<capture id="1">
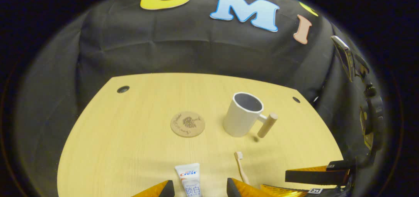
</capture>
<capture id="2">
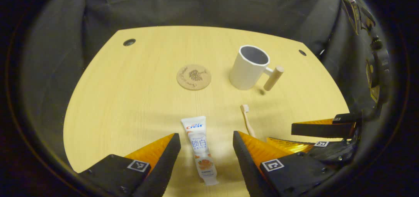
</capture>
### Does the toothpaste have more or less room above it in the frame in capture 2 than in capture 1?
less

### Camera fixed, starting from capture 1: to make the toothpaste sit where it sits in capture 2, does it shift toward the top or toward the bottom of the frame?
toward the top

